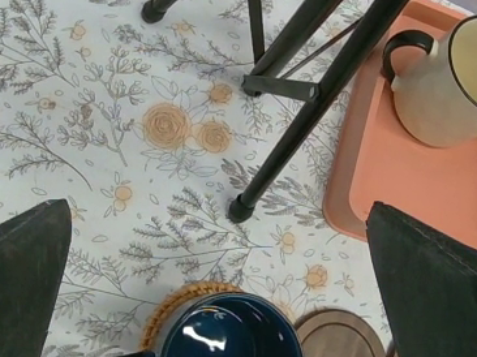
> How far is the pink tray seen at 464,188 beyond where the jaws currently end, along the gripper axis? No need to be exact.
~7 inches.
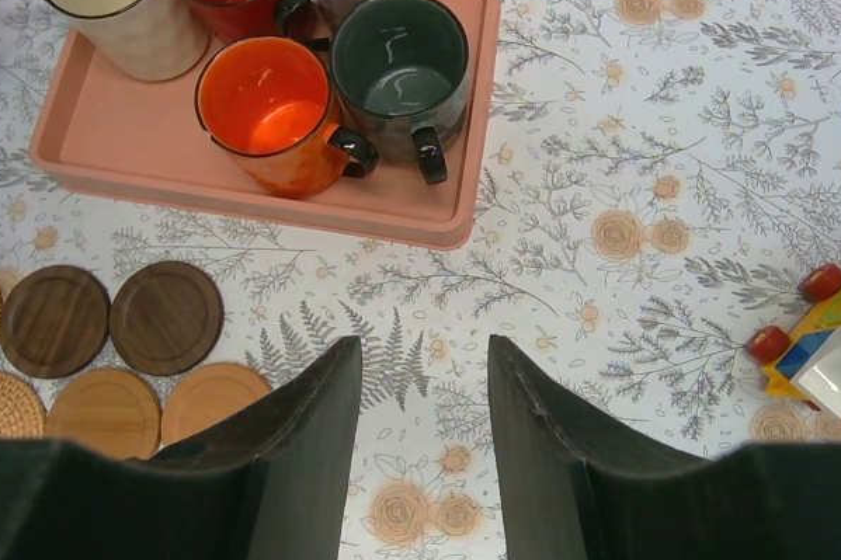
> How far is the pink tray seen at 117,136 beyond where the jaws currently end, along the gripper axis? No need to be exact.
~11 inches.
